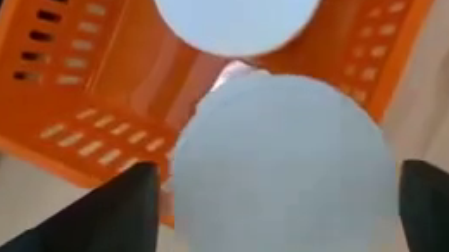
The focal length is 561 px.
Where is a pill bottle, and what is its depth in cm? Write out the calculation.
Position in the image: (282, 183)
Endpoints: (169, 186), (396, 186)
Apparent size = 396 - 169 = 227 px
Physical size ≈ 4.0 cm
Distance from the camera = focal length * physical size / apparent size = 561 * 4.0 / 227 = 9.9 cm
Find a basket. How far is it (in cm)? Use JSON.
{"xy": [37, 47], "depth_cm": 17.4}
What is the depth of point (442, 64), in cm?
19.9
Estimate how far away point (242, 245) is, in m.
0.099
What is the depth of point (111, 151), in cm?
17.7
